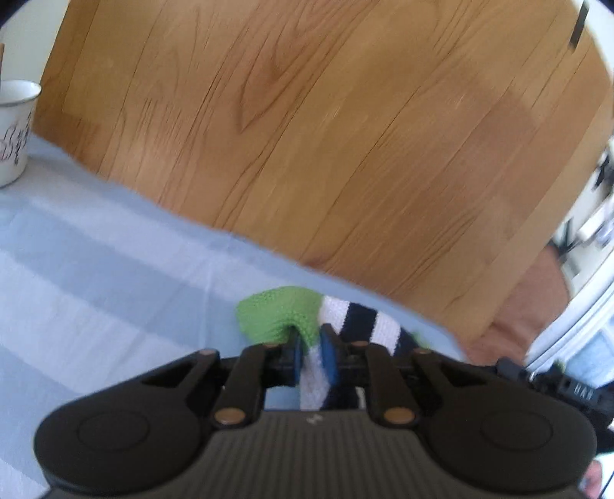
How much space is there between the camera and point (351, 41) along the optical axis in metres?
0.201

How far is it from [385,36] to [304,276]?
0.864ft

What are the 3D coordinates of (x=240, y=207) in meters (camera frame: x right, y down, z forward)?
(-0.074, -0.060, 0.284)

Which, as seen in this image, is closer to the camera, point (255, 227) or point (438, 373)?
point (438, 373)

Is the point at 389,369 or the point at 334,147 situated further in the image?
the point at 334,147

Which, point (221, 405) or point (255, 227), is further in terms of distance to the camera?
point (255, 227)

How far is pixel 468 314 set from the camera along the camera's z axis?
0.406 meters

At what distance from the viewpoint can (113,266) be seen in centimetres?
16.1

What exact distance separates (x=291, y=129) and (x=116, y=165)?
0.189 meters

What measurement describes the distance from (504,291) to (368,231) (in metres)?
0.272

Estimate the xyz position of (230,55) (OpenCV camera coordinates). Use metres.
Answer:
(-0.075, -0.192, 0.200)

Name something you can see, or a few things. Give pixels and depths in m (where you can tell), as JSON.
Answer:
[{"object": "light blue striped cloth", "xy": [96, 269], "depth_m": 0.150}, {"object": "striped sock", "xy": [345, 323]}, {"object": "white enamel mug", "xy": [14, 131]}]

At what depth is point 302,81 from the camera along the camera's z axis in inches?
8.81

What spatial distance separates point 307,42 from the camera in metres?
0.200

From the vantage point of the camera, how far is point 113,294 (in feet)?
0.484

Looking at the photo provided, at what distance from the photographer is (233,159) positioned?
0.259 meters

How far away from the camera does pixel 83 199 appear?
0.599 ft

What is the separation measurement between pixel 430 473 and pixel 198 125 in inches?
11.55
